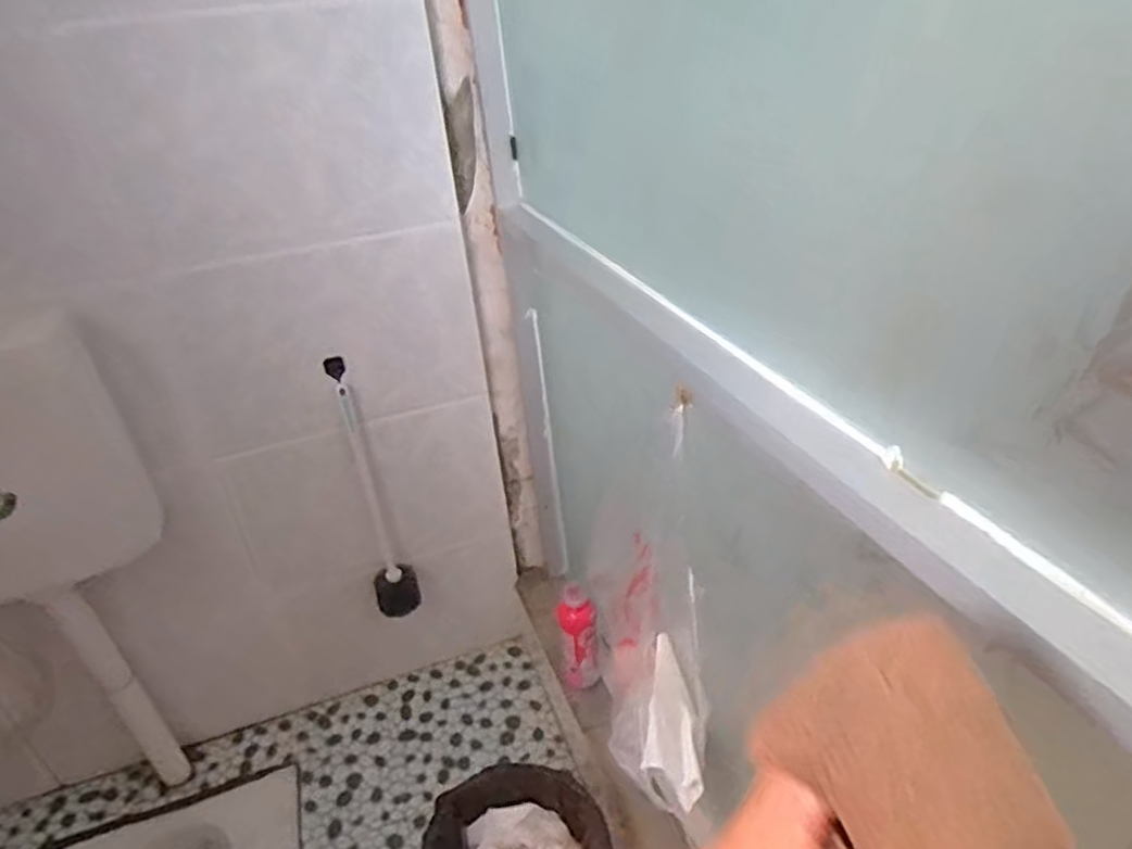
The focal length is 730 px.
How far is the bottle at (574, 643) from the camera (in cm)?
121.3
